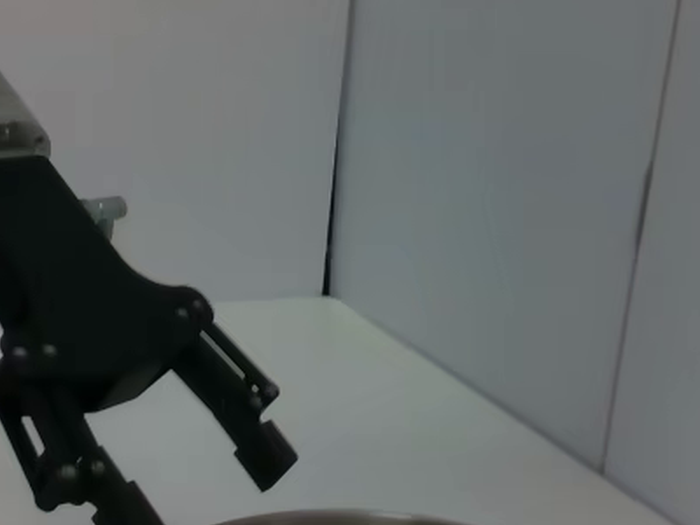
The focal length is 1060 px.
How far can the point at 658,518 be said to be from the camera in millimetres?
639

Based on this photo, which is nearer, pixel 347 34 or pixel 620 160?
pixel 620 160

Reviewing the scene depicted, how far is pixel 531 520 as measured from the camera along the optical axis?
2.028 feet

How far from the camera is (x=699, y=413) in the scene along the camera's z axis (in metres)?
0.604

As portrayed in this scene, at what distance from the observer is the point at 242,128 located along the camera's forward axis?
3.051 feet

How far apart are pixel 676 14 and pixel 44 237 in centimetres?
40.1

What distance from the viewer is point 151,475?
62.7 centimetres

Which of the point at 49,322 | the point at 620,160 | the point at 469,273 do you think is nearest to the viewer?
the point at 49,322

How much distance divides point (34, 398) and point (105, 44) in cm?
58.7

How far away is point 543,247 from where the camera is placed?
0.722 m

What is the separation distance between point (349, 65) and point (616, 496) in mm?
465

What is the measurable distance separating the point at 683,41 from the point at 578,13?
0.311ft

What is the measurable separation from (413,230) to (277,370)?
166 millimetres

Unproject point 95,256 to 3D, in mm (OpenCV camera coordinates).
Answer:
(-84, -2, 349)

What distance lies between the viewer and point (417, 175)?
0.864m

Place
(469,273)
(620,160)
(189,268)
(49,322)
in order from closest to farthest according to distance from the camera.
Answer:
1. (49,322)
2. (620,160)
3. (469,273)
4. (189,268)

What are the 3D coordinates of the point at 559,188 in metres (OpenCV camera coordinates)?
(0.137, -0.049, 0.702)

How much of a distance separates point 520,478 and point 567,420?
63 mm

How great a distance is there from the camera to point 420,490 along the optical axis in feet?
2.103

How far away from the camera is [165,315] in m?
0.352

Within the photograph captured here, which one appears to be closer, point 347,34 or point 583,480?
point 583,480

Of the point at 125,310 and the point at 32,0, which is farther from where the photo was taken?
the point at 32,0

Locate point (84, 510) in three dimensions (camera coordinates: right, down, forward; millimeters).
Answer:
(-146, 137, 579)
